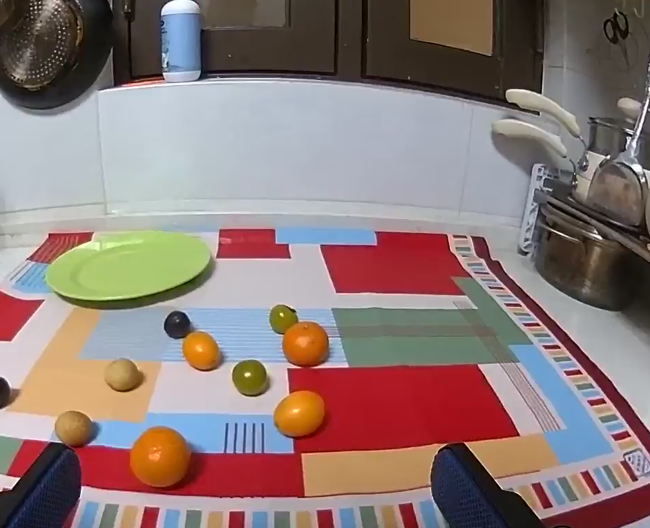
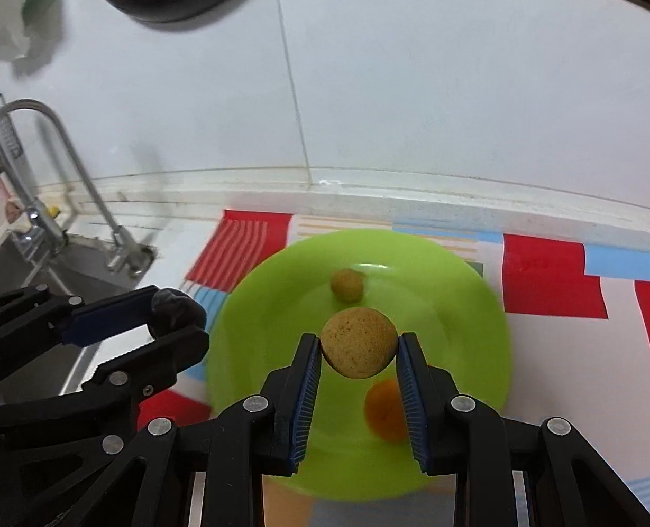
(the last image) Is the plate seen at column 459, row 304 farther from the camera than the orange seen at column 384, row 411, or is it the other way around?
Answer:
the plate
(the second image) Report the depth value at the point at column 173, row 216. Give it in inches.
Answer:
about 15.5 in
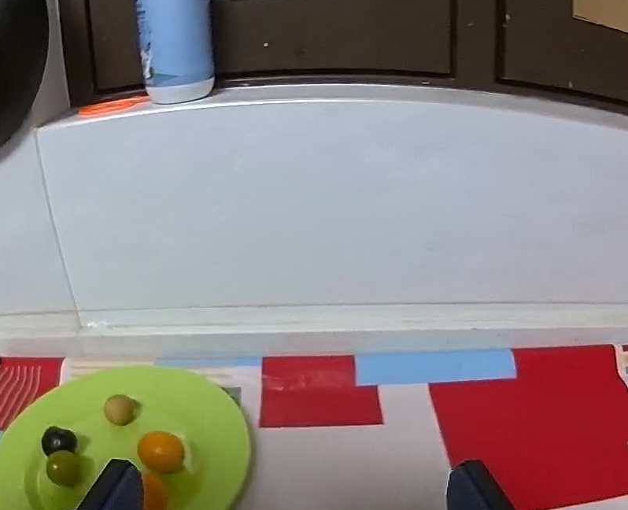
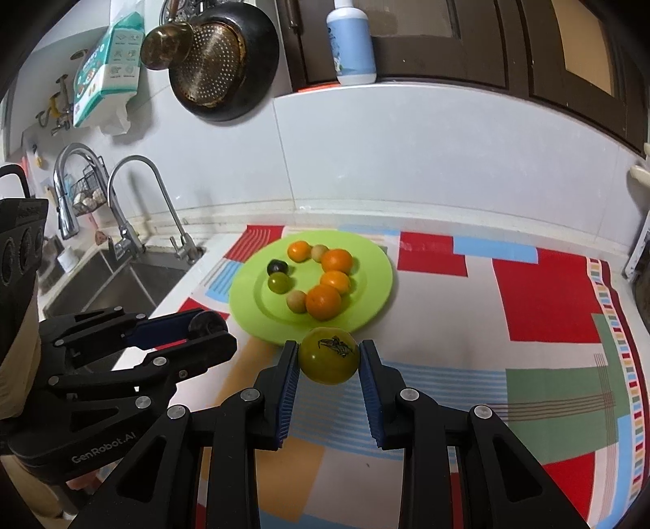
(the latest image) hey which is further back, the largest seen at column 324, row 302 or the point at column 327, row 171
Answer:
the point at column 327, row 171
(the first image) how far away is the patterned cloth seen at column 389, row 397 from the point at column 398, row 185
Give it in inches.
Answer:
about 16.2 in
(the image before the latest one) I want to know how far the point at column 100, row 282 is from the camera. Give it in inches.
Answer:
about 16.7 in
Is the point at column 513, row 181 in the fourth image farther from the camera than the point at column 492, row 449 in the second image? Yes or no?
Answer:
yes
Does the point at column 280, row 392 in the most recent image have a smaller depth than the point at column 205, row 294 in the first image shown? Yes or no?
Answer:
yes
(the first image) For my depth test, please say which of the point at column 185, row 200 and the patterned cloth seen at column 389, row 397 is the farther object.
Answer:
the point at column 185, row 200
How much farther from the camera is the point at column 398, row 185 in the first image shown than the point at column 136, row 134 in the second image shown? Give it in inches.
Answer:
13.4 in
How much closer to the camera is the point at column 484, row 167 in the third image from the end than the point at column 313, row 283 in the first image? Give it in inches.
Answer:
11.0 in
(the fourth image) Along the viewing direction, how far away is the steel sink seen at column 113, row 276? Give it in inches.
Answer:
about 20.0 in
